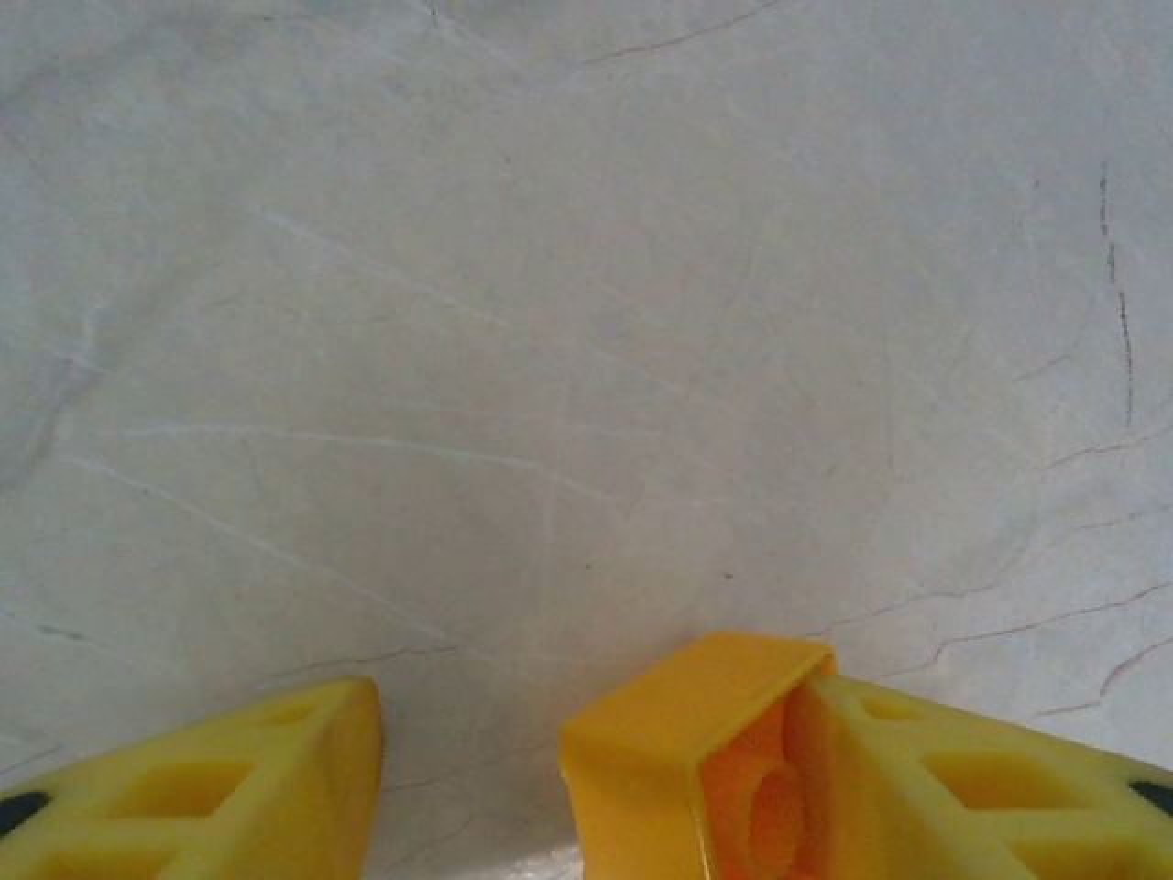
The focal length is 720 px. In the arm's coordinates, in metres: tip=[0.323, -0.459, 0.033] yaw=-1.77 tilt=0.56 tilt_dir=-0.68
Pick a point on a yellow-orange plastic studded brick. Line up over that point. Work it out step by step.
Yellow-orange plastic studded brick: pixel (706, 754)
Spot straight below the gripper: (582, 714)
Error right in the image ≈ 0.009 m
Error up in the image ≈ 0.000 m
Image right, in the arm's axes = (cos(yaw), sin(yaw)) = (cos(-1.77), sin(-1.77)) = (-0.198, -0.980)
Image up, in the arm's axes = (-sin(yaw), cos(yaw)) = (0.980, -0.198)
Move = error right * image right + error up * image up = 0.009 * (-0.198, -0.980) + 0.000 * (0.980, -0.198) = (-0.002, -0.009) m
Goal = tip + move = (0.323, -0.459) + (-0.002, -0.009) = (0.321, -0.468) m
Distance to move = sqrt((-0.002)^2 + (-0.009)^2) = 0.009 m
Lined up to begin with (within 0.02 m)? 0.009 < 0.02, so yes
